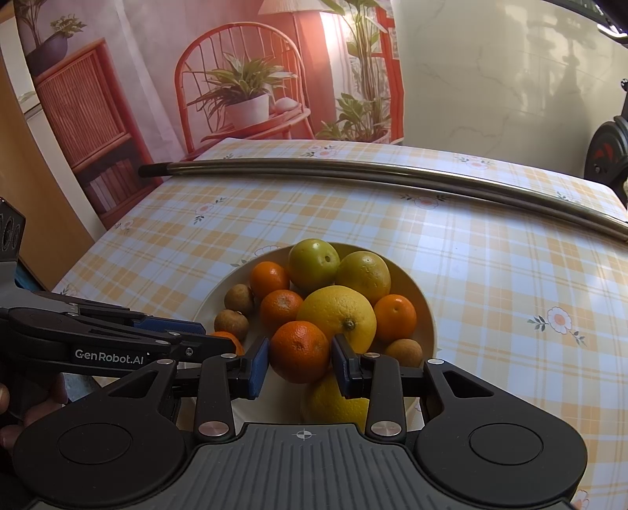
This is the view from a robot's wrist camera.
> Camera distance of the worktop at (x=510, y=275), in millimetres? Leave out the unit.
240
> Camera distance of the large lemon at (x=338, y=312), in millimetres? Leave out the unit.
177
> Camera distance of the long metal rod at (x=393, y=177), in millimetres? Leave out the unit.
366
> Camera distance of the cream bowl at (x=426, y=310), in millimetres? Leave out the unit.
207
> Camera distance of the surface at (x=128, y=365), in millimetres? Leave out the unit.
124
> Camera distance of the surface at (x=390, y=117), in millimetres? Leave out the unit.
1060
